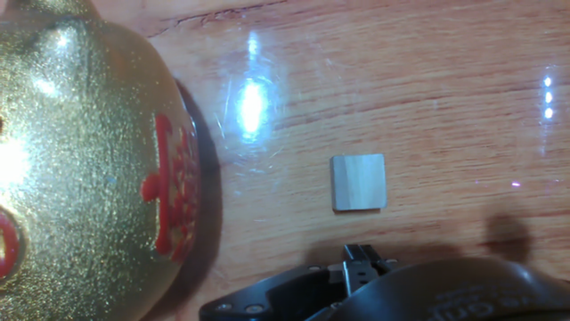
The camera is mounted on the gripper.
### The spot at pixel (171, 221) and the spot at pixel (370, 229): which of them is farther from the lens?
The spot at pixel (370, 229)

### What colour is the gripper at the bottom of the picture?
Mostly black

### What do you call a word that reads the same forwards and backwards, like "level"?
A word that reads the same in both directions is called a palindrome.

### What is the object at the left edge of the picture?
It is a rounded, glittery gold object with raised red decoration.

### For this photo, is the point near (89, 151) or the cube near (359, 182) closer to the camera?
The point near (89, 151)

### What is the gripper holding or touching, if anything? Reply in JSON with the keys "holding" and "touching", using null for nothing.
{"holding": null, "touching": null}

